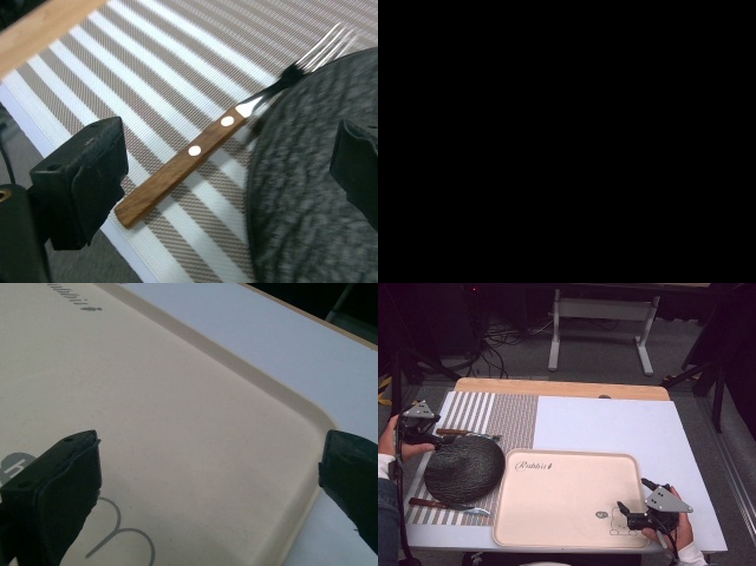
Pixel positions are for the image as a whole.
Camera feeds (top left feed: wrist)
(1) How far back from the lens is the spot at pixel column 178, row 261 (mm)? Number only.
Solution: 145
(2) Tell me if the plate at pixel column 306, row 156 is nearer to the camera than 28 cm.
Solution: yes
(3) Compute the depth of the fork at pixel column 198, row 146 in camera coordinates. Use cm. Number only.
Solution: 16.4
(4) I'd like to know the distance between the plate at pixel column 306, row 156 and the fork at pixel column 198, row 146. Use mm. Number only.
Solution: 65
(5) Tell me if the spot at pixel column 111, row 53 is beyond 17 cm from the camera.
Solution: yes
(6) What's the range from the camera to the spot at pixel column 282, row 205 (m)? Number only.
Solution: 0.134
